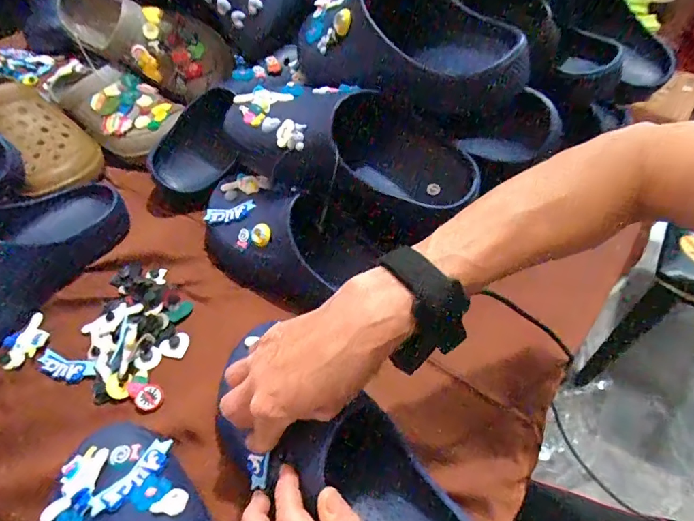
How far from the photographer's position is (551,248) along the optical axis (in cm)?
29.1

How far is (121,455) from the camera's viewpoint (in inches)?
13.32

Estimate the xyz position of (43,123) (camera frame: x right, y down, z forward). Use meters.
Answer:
(-0.401, -0.180, 0.599)

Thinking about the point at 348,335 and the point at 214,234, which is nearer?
the point at 348,335

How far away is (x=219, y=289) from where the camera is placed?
511 mm

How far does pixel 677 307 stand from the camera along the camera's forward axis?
0.785 m

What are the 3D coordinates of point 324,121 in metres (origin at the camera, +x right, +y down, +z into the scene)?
(-0.021, -0.133, 0.435)

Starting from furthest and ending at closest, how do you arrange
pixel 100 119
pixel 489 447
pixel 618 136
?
pixel 100 119 > pixel 489 447 > pixel 618 136

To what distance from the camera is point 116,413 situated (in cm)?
41.5

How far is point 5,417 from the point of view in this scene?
1.366ft

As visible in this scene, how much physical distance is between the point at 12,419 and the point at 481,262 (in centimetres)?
43.7

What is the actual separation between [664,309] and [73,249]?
92.4 centimetres

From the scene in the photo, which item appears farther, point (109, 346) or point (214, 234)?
point (214, 234)

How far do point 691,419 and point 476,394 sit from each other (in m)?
0.915

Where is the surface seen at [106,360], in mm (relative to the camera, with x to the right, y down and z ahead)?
(-234, 97, 441)

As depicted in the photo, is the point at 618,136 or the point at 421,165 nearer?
the point at 618,136

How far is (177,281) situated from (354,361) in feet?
0.989

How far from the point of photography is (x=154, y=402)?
0.420 m

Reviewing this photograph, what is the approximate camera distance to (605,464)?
96.3 cm

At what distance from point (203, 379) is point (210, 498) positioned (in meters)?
0.115

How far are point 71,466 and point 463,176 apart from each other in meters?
0.416

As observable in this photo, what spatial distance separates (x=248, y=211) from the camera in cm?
50.3

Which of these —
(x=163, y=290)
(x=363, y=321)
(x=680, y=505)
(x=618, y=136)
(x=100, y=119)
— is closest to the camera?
(x=363, y=321)
